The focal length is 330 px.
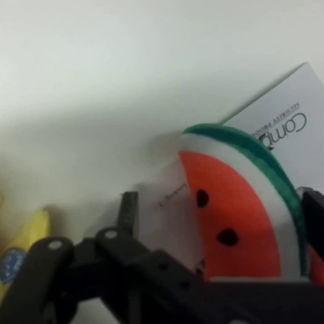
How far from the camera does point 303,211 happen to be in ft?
0.506

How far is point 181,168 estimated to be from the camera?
0.592ft

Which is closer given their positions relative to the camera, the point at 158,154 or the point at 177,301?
the point at 177,301

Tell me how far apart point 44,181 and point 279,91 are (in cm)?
13.5

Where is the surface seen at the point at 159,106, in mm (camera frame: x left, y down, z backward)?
(1, -29, -173)

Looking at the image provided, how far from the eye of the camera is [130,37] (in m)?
0.165

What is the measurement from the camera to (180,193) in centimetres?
18.2

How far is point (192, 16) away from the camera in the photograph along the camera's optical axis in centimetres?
17.0

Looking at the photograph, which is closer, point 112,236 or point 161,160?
point 112,236

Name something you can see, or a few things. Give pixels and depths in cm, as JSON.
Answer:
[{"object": "watermelon", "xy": [243, 193], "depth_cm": 14.7}]

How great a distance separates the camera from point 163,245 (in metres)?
0.184

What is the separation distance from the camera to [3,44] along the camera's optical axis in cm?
15.4

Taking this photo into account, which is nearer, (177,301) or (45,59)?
(177,301)

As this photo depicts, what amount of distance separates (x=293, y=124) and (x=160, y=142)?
7.7 centimetres

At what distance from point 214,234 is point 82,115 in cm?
8.8

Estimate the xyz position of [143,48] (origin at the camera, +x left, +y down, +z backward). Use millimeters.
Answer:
(9, -58, -167)

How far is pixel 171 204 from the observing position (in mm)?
182

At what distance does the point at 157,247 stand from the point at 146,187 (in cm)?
3.5
